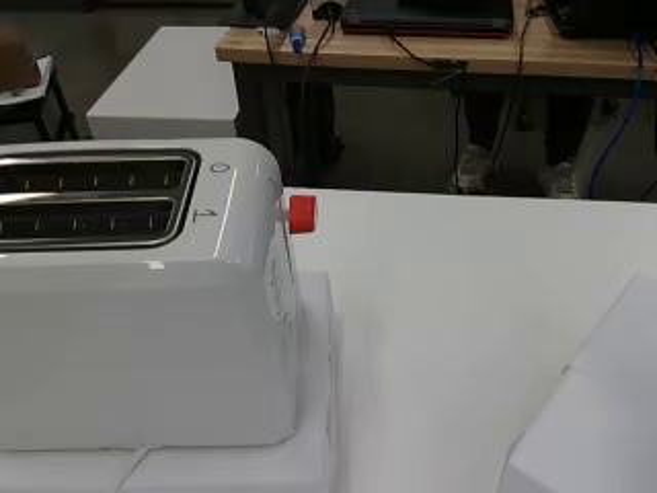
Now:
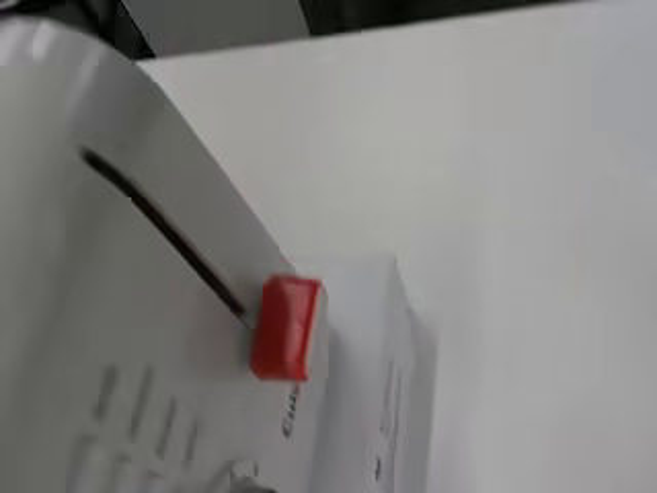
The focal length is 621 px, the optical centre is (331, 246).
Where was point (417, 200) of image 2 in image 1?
[344, 274]
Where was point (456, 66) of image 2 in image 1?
[371, 205]
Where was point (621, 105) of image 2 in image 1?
[459, 238]
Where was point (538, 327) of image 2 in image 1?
[407, 344]
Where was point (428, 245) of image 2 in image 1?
[349, 298]
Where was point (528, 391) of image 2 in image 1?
[399, 374]
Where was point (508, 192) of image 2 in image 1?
[396, 275]
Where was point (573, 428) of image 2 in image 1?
[421, 392]
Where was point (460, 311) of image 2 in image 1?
[366, 333]
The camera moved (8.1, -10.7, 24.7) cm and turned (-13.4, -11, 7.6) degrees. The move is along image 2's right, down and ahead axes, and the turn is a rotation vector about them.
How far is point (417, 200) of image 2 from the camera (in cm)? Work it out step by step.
Match in image 1: (344, 274)
Lens distortion: small
Without the rotation = (344, 274) rotated by (13.4, 11, -7.6) degrees = (461, 116)
Disparity in y = 116 - 200 = -84 px
Pixels from centre = 116 - 246 = -130 px
Depth = (focal length × move down - pixels from centre × move ahead) / disparity = (621 × (-10.7) - (-130) × 24.7) / (-84) = (-6644.7 - (-3211)) / (-84) = -3433.7 / (-84) = 40.9 cm
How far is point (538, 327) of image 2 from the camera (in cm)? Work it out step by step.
Match in image 1: (407, 344)
Lens distortion: small
Without the rotation = (407, 344) rotated by (13.4, 11, -7.6) degrees = (535, 179)
Disparity in y = 179 - 327 = -148 px
Pixels from centre = 179 - 246 = -67 px
Depth = (focal length × move down - pixels from centre × move ahead) / disparity = (621 × (-10.7) - (-67) × 24.7) / (-148) = (-6644.7 - (-1654.9)) / (-148) = -4989.8 / (-148) = 33.7 cm
